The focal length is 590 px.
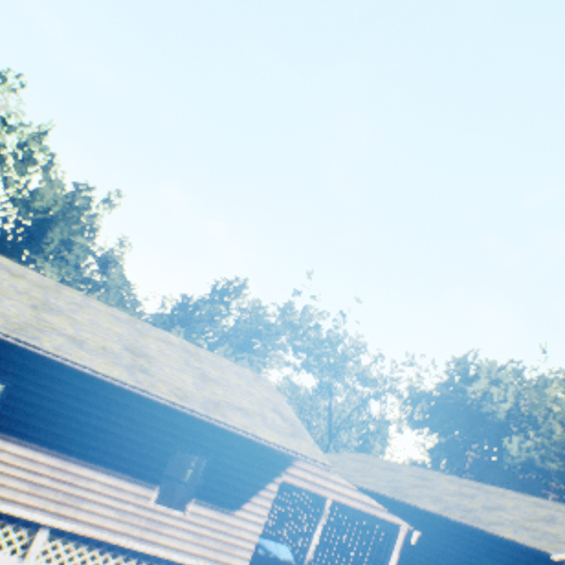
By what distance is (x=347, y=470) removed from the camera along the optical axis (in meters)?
29.1

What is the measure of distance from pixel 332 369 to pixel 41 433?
151 feet

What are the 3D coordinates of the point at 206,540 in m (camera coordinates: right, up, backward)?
(-1.91, -6.74, -14.83)

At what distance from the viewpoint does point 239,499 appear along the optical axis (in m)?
15.3

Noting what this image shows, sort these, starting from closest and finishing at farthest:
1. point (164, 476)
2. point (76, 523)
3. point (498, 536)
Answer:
point (76, 523) → point (164, 476) → point (498, 536)

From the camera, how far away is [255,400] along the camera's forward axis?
17565 millimetres

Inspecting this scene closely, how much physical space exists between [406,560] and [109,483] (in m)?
13.4

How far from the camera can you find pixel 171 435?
48.8 ft

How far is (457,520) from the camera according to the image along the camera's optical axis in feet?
62.0

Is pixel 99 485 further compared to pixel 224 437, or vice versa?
pixel 224 437

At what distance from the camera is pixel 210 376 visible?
1753 centimetres

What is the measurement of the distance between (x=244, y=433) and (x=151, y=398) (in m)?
2.51

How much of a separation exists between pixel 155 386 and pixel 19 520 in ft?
13.6

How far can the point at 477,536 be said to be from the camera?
766 inches

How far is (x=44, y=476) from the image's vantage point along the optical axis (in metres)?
13.7

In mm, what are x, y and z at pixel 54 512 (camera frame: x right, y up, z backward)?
(-5179, -5388, -13613)

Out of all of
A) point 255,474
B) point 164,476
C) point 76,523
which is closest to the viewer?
point 76,523

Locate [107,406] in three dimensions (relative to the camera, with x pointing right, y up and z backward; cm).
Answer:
(-415, -309, -1438)

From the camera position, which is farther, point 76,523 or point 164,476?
point 164,476

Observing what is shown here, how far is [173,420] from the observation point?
14.9 m

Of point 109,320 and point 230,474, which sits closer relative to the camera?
point 230,474

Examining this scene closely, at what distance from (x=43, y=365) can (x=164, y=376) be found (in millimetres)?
2804

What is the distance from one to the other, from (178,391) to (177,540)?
12.4 ft
